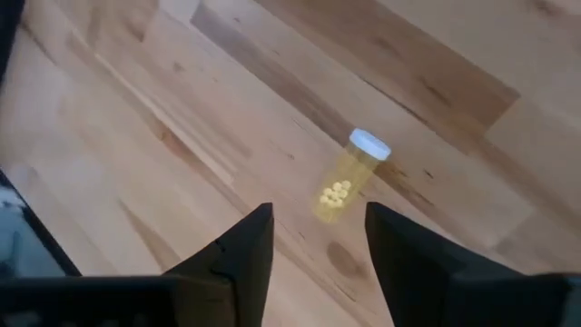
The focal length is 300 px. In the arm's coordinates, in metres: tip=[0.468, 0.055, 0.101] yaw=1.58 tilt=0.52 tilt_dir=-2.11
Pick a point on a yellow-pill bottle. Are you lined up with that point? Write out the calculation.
Yellow-pill bottle: at (366, 151)
Going straight down, the gripper lands at: (377, 178)
Offset right in the image ~ -0.006 m
Offset up in the image ~ 0.018 m
Image right, in the arm's axes = (cos(yaw), sin(yaw)) = (cos(1.58), sin(1.58)) = (-0.009, 1.000)
Image up, in the arm's axes = (-sin(yaw), cos(yaw)) = (-1.000, -0.009)
Move = offset right * image right + offset up * image up = -0.006 * (-0.009, 1.000) + 0.018 * (-1.000, -0.009) = (-0.018, -0.006) m
Target = tip + move = (0.468, 0.055) + (-0.018, -0.006) = (0.450, 0.049) m
Length of the move = sqrt((-0.018)**2 + (-0.006)**2) = 0.019 m
Lined up (within 0.02 m)? 0.019 < 0.02, so yes
